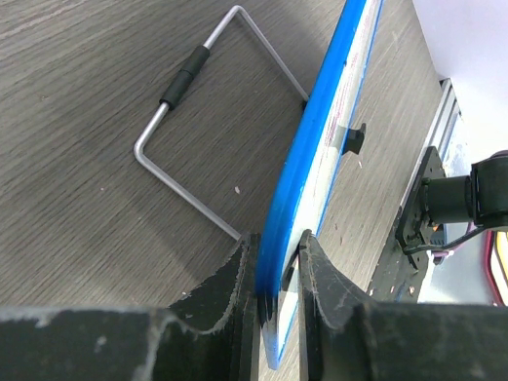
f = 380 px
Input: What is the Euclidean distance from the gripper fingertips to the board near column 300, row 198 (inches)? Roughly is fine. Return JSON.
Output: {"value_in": 2}
